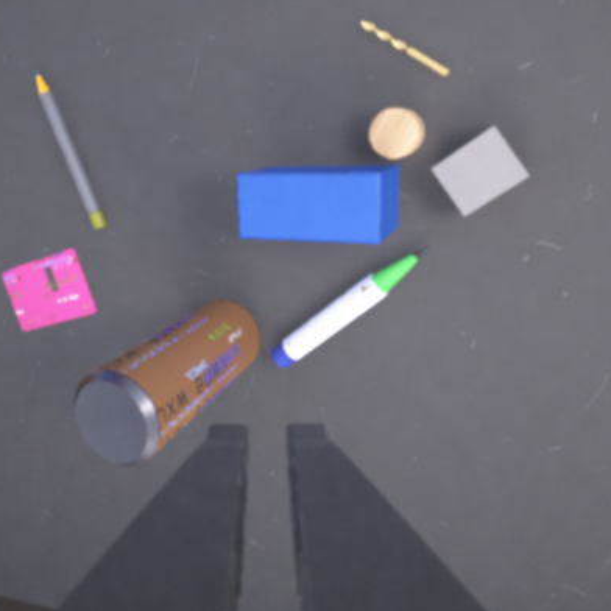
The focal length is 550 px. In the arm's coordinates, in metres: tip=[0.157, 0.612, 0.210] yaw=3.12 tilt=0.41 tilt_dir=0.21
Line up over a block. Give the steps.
Block: pixel (480, 172)
Going straight down, the gripper lands at: (426, 229)
Offset right in the image: about 0.027 m
Offset up in the image: about 0.036 m
Image right, in the arm's axes = (cos(yaw), sin(yaw)) = (cos(3.12), sin(3.12)) = (-1.000, 0.022)
Image up, in the arm's axes = (-sin(yaw), cos(yaw)) = (-0.022, -1.000)
Move = offset right * image right + offset up * image up = 0.027 * (-1.000, 0.022) + 0.036 * (-0.022, -1.000) = (-0.028, -0.035) m
Target = tip + move = (0.157, 0.612) + (-0.028, -0.035) = (0.129, 0.577) m
Distance to move = sqrt((-0.028)^2 + (-0.035)^2) = 0.045 m
Already lined up (within 0.02 m)? 0.045 >= 0.02, so no
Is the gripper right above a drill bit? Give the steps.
Drill bit: pixel (409, 50)
Going straight down, the gripper lands at: (426, 229)
Offset right in the image: about -0.016 m
Offset up in the image: about 0.100 m
Image right, in the arm's axes = (cos(yaw), sin(yaw)) = (cos(3.12), sin(3.12)) = (-1.000, 0.022)
Image up, in the arm's axes = (-sin(yaw), cos(yaw)) = (-0.022, -1.000)
Move = offset right * image right + offset up * image up = -0.016 * (-1.000, 0.022) + 0.100 * (-0.022, -1.000) = (0.014, -0.100) m
Target = tip + move = (0.157, 0.612) + (0.014, -0.100) = (0.171, 0.512) m
Distance to move = sqrt(0.014^2 + (-0.100)^2) = 0.101 m
Lined up (within 0.02 m)? 0.101 >= 0.02, so no
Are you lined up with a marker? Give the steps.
Marker: pixel (342, 310)
Going straight down, the gripper lands at: (426, 229)
Offset right in the image: about -0.046 m
Offset up in the image: about -0.052 m
Image right, in the arm's axes = (cos(yaw), sin(yaw)) = (cos(3.12), sin(3.12)) = (-1.000, 0.022)
Image up, in the arm's axes = (-sin(yaw), cos(yaw)) = (-0.022, -1.000)
Move = offset right * image right + offset up * image up = -0.046 * (-1.000, 0.022) + (-0.052) * (-0.022, -1.000) = (0.047, 0.051) m
Target = tip + move = (0.157, 0.612) + (0.047, 0.051) = (0.204, 0.663) m
Distance to move = sqrt(0.047^2 + 0.051^2) = 0.069 m
Lined up (within 0.02 m)? 0.069 >= 0.02, so no
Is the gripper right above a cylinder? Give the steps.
Cylinder: pixel (396, 133)
Going straight down, the gripper lands at: (426, 229)
Offset right in the image: about -0.017 m
Offset up in the image: about 0.056 m
Image right, in the arm's axes = (cos(yaw), sin(yaw)) = (cos(3.12), sin(3.12)) = (-1.000, 0.022)
Image up, in the arm's axes = (-sin(yaw), cos(yaw)) = (-0.022, -1.000)
Move = offset right * image right + offset up * image up = -0.017 * (-1.000, 0.022) + 0.056 * (-0.022, -1.000) = (0.016, -0.056) m
Target = tip + move = (0.157, 0.612) + (0.016, -0.056) = (0.173, 0.556) m
Distance to move = sqrt(0.016^2 + (-0.056)^2) = 0.058 m
Lined up (within 0.02 m)? 0.058 >= 0.02, so no
